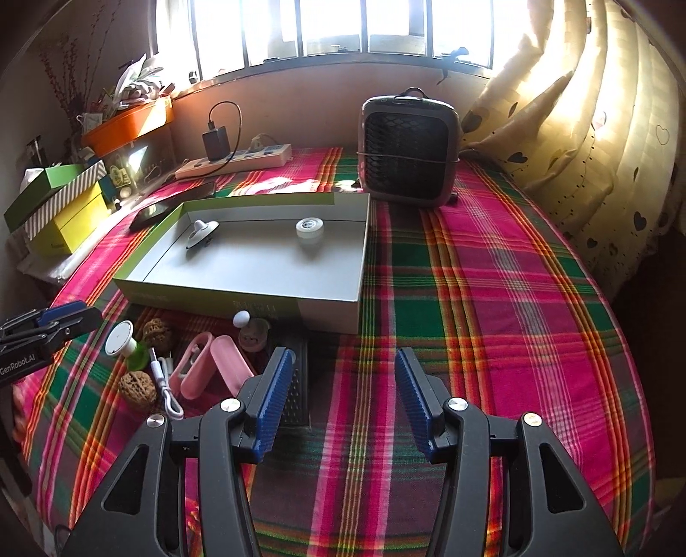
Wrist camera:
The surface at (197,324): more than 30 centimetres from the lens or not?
No.
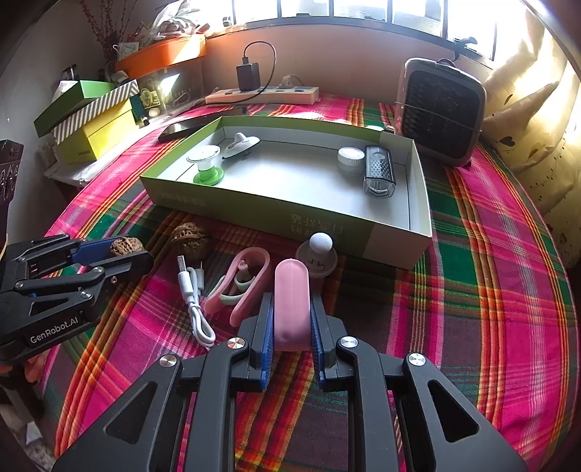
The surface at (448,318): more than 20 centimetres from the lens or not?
No.
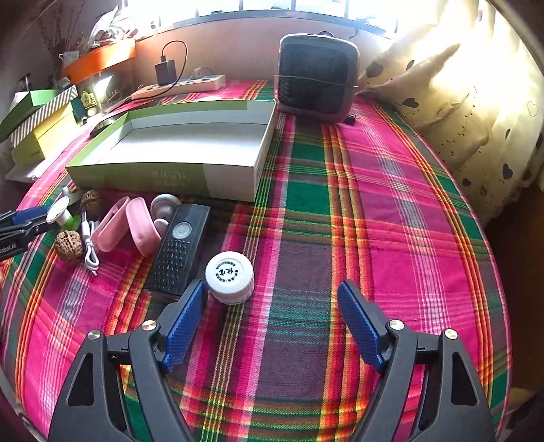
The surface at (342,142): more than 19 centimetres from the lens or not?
Yes.
